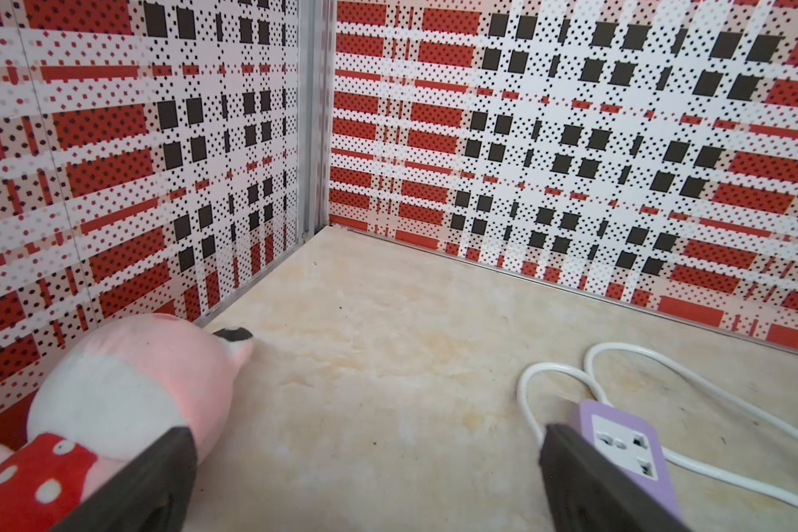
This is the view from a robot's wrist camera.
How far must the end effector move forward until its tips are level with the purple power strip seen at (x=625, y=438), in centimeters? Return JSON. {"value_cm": 9.8}
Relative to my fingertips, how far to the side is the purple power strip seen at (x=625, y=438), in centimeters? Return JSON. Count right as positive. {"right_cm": 17.3}
